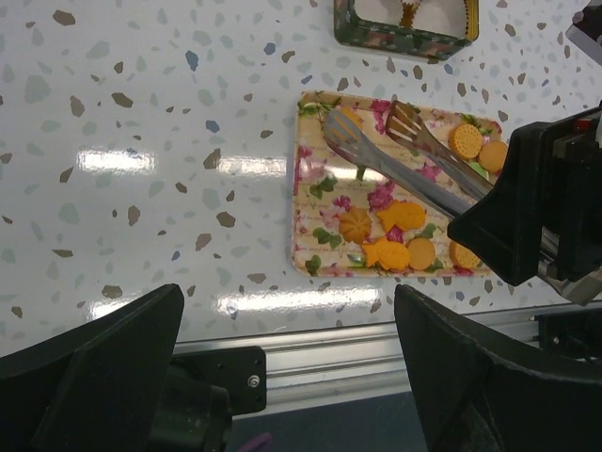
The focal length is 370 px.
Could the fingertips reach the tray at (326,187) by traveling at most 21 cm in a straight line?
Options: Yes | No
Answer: No
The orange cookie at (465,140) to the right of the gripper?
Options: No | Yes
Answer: Yes
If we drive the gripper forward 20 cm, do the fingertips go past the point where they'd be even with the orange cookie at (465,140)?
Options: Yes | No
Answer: No
